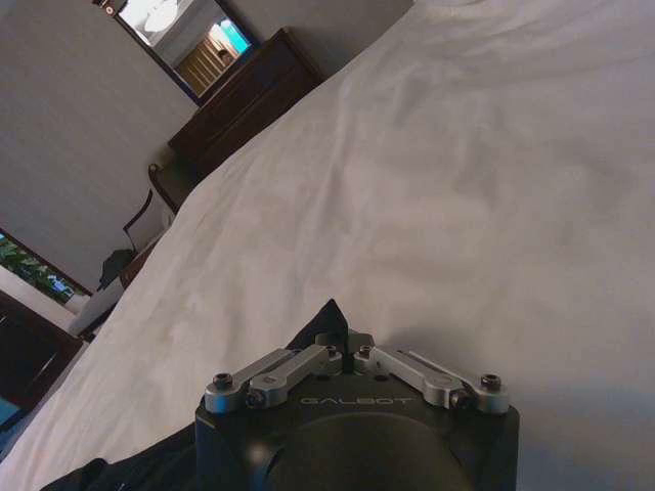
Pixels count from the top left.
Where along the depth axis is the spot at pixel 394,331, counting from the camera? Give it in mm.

251mm.

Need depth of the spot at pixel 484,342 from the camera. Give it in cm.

19.7cm.

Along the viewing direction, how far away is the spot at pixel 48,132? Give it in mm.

3286mm.

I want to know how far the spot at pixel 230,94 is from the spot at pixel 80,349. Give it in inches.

136.0in.

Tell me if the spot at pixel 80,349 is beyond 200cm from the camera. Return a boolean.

True

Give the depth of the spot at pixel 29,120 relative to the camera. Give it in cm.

323.9cm.

